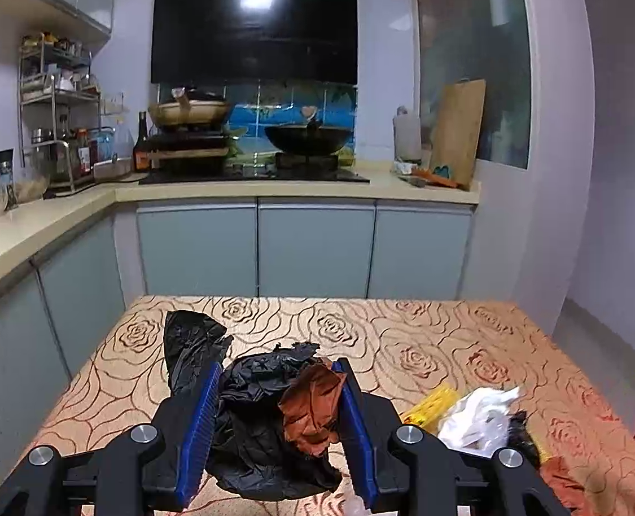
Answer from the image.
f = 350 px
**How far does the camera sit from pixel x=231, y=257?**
102.8cm

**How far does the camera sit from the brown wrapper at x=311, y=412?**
9.9cm

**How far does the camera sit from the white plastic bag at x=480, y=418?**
20.7cm

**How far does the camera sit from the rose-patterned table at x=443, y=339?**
45.0cm

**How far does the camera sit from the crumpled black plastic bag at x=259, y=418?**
10.9cm

